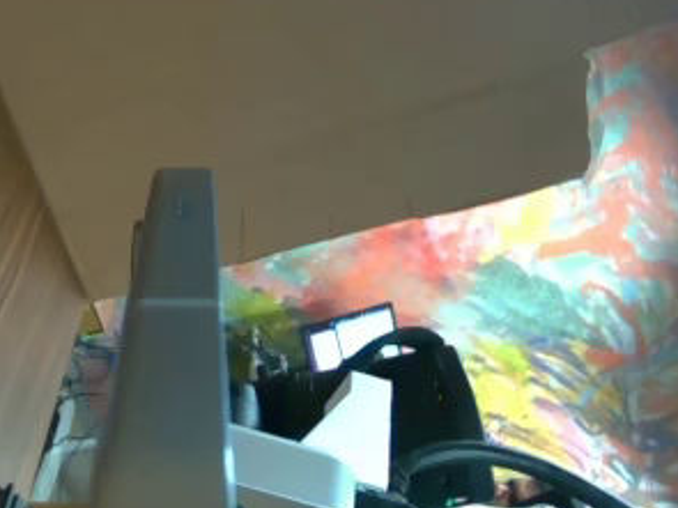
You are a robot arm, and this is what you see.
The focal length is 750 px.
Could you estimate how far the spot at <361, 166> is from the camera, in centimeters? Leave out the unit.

89.4

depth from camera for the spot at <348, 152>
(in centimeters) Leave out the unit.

88.5

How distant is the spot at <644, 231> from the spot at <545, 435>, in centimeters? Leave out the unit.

84.5

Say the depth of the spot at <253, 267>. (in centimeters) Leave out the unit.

256.8

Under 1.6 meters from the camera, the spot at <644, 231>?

No.

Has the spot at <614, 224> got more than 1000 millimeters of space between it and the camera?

Yes.

